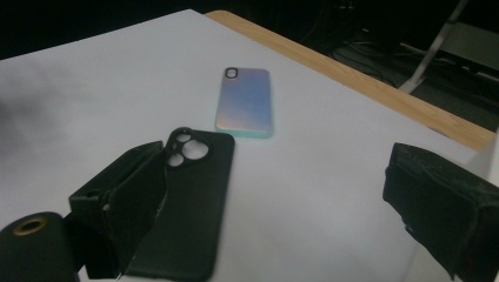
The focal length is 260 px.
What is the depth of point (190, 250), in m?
0.213
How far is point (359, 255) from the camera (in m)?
0.229
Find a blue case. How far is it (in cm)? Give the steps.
Pixel: (244, 106)
Edge pixels: (218, 102), (271, 102)
Apparent size = 271 - 218 = 53 px
Actual size ≈ 7.4 cm
Distance = focal length × actual size / apparent size = 260 × 7.4 / 53 = 36.3 cm
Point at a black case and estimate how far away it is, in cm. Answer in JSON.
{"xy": [194, 206], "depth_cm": 24.1}
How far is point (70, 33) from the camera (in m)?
0.992
